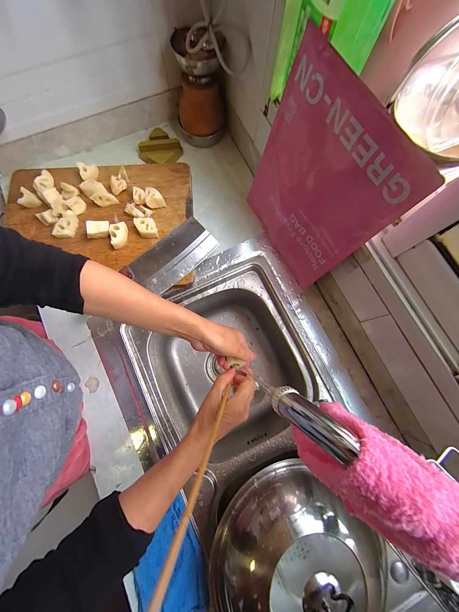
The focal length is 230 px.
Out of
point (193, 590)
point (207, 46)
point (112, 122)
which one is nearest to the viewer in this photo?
point (193, 590)

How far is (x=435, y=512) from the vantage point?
0.395 ft

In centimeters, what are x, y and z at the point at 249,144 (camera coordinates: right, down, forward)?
(4.9, -39.1, 55.5)

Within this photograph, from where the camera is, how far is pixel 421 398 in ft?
1.190

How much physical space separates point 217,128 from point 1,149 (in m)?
0.485

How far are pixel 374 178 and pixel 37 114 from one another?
668 mm

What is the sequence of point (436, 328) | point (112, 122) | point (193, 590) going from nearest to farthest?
1. point (436, 328)
2. point (193, 590)
3. point (112, 122)

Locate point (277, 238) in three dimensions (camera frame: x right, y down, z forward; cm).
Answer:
(10.8, -15.4, 52.2)

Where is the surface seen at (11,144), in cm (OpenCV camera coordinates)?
(-48.0, -35.7, 50.5)

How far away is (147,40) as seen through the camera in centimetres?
46.7

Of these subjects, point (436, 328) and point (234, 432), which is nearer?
point (436, 328)

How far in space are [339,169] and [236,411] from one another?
39.1cm

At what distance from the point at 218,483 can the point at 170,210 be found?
582 mm

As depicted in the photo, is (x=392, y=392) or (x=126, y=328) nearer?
(x=392, y=392)

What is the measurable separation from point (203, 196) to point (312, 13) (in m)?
0.342

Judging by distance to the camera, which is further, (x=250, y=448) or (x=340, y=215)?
(x=250, y=448)

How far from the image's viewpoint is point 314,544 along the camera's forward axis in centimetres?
45.4

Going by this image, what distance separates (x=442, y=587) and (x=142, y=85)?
969mm

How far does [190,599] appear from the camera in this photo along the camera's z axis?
0.394 metres

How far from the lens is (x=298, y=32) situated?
316 millimetres

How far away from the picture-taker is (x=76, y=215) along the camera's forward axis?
0.512 metres

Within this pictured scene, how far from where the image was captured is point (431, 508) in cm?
12.1

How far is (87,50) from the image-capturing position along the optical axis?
0.441 meters
